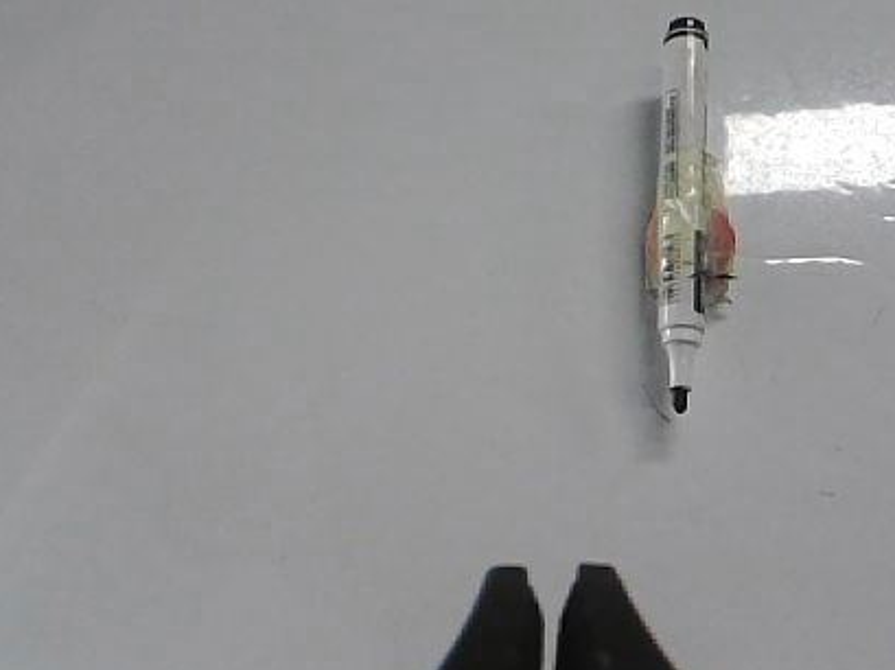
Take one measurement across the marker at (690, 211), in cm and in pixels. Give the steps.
Actual span ≈ 13.0 cm
Edges: (690, 16), (690, 397)
Span in pixels = 397 - 16 = 381 px
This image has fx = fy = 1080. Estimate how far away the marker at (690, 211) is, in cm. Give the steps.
Depth = focal length · actual span / span in pixels = 1080 · 13.0 / 381 = 36.9 cm
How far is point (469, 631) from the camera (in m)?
0.09
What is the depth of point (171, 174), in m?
0.39
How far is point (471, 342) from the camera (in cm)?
35.7
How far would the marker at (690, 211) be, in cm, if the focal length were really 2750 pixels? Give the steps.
Depth = focal length · actual span / span in pixels = 2750 · 13.0 / 381 = 93.8 cm
